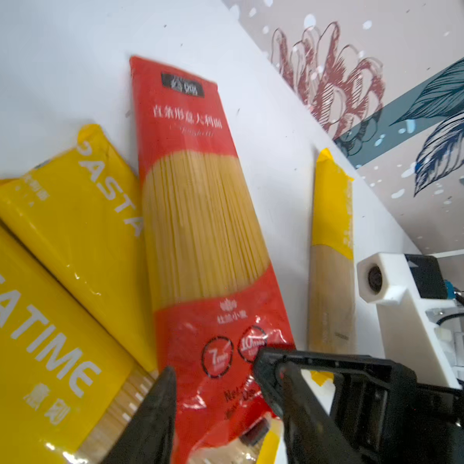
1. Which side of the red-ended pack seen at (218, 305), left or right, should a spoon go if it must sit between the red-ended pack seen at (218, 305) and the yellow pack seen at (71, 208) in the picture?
Left.
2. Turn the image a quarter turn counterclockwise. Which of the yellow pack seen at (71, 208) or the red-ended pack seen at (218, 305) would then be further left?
The yellow pack.
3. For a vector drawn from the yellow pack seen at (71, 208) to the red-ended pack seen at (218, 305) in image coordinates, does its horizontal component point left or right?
Right.
